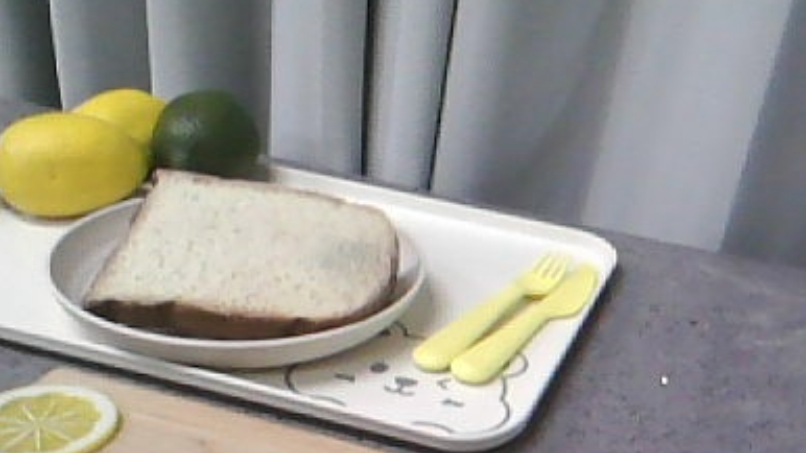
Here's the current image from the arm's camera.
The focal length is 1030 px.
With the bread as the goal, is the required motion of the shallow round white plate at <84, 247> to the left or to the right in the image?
Right
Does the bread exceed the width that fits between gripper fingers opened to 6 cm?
Yes
